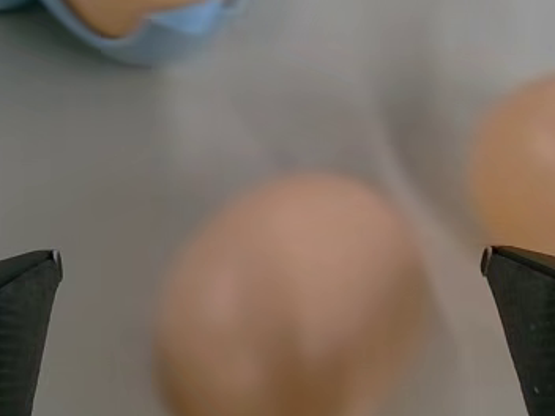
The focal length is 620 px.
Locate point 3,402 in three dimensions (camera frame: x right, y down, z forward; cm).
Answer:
(-3.4, 2.4, 7.6)

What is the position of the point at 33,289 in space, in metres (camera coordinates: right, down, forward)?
(-0.036, 0.012, 0.089)

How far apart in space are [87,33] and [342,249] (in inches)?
3.42

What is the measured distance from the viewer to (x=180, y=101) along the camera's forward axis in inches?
6.54

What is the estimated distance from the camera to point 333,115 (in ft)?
0.55

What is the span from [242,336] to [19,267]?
0.04m

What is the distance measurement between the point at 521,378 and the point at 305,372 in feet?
0.11

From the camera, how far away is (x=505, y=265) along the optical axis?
9.7cm

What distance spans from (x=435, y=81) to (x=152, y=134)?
0.08m

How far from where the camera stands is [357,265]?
0.10 metres

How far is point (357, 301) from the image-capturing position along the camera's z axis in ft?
0.34

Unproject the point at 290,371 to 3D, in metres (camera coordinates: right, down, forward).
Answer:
(0.002, 0.026, 0.099)

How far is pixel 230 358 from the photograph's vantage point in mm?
99

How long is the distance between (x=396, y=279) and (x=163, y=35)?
0.262 feet

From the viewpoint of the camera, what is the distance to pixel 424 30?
0.18 metres

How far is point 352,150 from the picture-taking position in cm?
16.0

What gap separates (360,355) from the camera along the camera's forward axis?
0.10 meters
